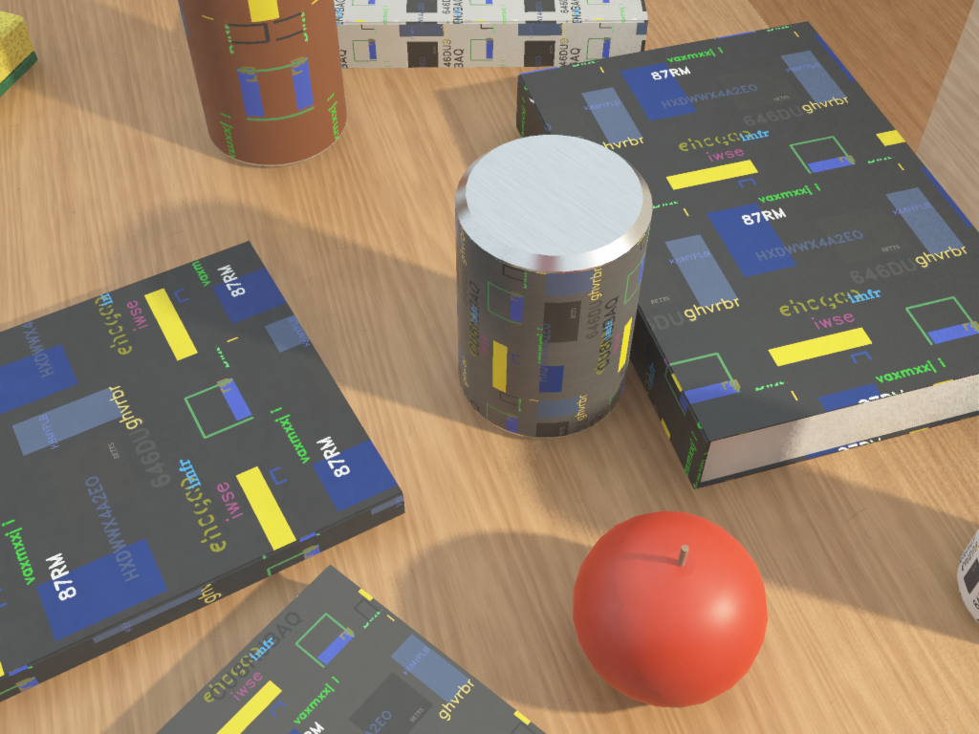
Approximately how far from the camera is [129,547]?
441 mm

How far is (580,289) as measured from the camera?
1.367ft

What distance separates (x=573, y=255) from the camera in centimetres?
40.8

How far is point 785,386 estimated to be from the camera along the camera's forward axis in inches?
18.40

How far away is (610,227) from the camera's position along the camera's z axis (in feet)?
1.367

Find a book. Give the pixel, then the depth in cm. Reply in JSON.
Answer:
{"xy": [777, 249], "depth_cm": 51.6}

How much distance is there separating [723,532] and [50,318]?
1.016 ft

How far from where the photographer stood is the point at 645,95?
585 mm

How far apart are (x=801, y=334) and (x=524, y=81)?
205 mm

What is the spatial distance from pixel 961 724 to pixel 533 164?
0.257 metres

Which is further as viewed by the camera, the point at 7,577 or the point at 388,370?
the point at 388,370

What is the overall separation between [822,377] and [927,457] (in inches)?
2.46

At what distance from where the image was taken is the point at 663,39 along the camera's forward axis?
67.3 cm

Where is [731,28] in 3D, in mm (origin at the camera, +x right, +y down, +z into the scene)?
(143, -200, 681)

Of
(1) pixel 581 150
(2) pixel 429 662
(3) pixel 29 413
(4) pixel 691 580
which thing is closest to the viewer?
(4) pixel 691 580

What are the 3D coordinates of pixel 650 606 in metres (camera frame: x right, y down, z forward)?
(0.053, 0.079, 0.378)

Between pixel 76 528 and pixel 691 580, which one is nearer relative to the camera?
pixel 691 580

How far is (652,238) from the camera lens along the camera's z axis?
0.520 meters
